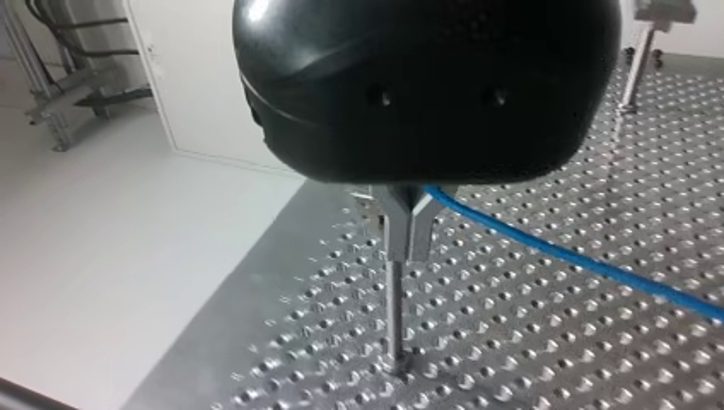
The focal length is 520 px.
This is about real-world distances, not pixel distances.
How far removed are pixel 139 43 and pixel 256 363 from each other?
1476mm

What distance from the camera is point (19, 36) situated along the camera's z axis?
160.9 cm

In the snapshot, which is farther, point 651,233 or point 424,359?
point 651,233

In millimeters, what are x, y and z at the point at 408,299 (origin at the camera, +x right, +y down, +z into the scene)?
(27, 51, 338)

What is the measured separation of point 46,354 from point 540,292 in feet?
3.995

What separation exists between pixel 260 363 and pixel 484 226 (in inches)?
7.50

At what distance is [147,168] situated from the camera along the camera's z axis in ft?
5.619

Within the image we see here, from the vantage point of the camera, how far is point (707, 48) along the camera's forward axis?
0.983 m

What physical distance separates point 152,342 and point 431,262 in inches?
40.04

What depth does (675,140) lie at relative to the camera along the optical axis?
470mm

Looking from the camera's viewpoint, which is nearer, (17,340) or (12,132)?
(17,340)

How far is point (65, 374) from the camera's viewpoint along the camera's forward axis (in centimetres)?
113.9

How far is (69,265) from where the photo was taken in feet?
4.554

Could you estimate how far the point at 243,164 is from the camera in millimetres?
1684

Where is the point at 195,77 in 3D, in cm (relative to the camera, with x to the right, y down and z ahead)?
(-50.3, -41.8, 151.9)

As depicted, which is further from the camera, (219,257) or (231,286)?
(219,257)

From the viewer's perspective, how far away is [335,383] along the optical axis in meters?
0.294

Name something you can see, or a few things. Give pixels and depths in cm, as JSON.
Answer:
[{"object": "post", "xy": [393, 315], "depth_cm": 27.5}]
